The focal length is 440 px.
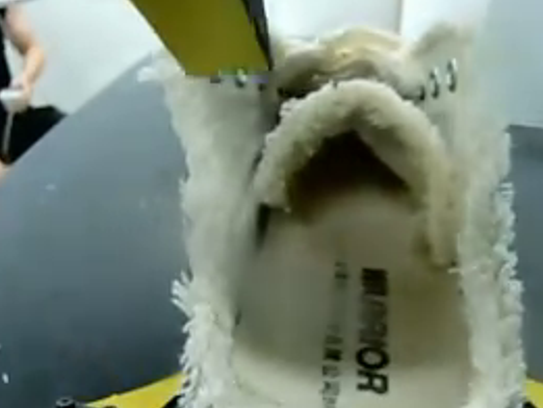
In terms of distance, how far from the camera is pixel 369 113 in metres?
0.114

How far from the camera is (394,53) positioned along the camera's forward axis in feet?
0.537

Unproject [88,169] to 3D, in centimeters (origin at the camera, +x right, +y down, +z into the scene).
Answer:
(-12.2, -2.3, 27.5)

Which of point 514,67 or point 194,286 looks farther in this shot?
point 514,67

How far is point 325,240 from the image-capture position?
0.467ft

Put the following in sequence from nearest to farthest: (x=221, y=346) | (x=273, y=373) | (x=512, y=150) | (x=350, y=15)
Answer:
(x=221, y=346) < (x=273, y=373) < (x=512, y=150) < (x=350, y=15)

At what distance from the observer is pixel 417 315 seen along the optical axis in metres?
0.121

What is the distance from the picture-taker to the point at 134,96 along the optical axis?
41.9cm

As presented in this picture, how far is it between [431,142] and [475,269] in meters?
0.044

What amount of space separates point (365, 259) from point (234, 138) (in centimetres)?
5.5

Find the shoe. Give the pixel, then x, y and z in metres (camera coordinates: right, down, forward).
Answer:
[342,277], at (0.022, 0.023, 0.134)

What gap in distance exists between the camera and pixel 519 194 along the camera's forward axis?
0.747 ft

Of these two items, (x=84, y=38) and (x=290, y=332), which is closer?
(x=290, y=332)

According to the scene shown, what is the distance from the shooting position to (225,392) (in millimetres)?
79

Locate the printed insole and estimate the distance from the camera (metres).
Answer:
(352, 348), 0.114 metres

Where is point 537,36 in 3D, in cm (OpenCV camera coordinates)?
(20.7, -14.0, 29.1)

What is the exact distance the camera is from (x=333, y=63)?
0.172 m

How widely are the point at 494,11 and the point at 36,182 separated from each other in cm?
35.2

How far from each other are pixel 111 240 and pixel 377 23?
55.95 inches
